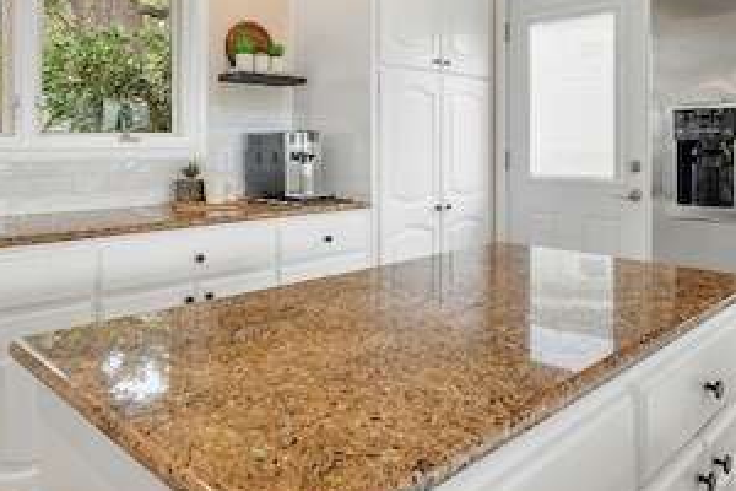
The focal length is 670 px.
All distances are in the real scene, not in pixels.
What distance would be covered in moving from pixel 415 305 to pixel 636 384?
395mm

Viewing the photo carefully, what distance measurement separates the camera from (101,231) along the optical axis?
7.35 ft

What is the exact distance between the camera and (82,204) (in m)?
2.78

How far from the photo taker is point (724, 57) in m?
2.20

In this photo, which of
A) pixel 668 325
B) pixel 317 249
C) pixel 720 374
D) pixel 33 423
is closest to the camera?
pixel 668 325

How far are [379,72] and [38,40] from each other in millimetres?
1434

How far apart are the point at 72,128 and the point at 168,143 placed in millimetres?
402

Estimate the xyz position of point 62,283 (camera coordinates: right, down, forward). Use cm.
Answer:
(-97, 10, 218)

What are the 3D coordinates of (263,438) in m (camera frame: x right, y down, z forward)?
(-0.11, 0.20, 0.74)

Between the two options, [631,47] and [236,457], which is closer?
[236,457]

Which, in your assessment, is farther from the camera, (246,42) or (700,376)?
(246,42)

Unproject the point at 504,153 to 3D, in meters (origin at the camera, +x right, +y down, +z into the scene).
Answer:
(0.76, -0.53, 3.64)

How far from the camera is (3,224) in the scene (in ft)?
7.74

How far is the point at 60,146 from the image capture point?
2.71m

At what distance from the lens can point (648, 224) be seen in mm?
2506

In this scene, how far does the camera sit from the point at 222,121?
318cm

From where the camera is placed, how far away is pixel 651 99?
2.40 m

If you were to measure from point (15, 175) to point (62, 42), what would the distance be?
1.98 ft

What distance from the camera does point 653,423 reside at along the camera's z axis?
1.10 m

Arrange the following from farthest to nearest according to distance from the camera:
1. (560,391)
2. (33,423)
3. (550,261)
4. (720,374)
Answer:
(33,423)
(550,261)
(720,374)
(560,391)

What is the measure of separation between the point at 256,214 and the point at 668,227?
1.57 m

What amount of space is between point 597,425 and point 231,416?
1.67 ft

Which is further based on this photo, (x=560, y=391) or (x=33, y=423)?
(x=33, y=423)
